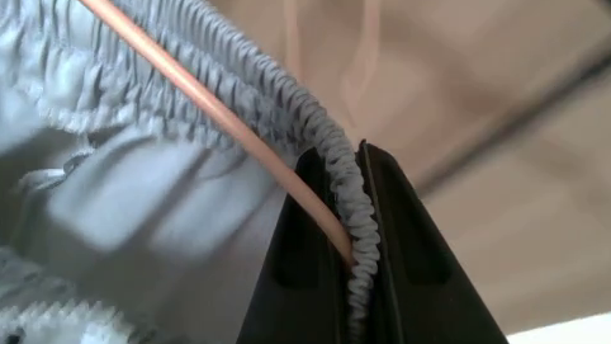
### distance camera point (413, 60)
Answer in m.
About 0.60 metres

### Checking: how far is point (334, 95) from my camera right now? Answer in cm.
About 69 centimetres

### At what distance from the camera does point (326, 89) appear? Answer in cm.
About 69 centimetres

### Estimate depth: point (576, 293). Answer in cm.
About 92 centimetres

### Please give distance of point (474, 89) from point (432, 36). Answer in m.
About 0.11 metres

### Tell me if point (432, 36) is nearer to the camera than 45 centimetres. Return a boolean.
False

